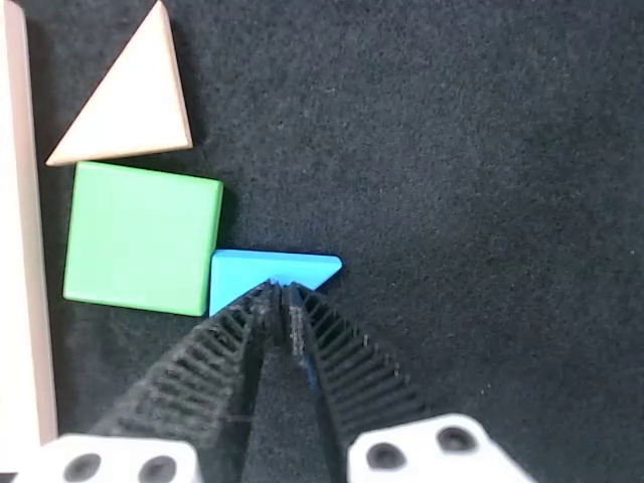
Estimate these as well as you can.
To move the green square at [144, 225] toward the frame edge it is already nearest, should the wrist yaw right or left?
right

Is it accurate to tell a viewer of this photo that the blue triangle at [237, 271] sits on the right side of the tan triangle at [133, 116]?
yes

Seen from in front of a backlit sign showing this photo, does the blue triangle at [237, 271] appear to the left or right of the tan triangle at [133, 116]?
right

